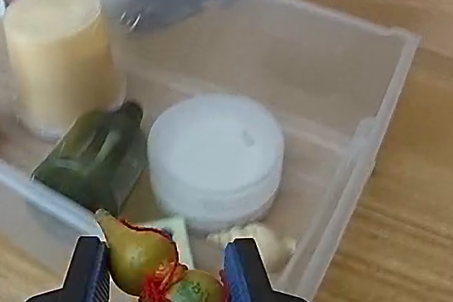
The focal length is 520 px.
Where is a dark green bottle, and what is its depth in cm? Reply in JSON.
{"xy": [97, 163], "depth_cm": 21.4}
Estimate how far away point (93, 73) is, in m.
0.268
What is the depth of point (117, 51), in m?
0.342
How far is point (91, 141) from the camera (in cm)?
22.2
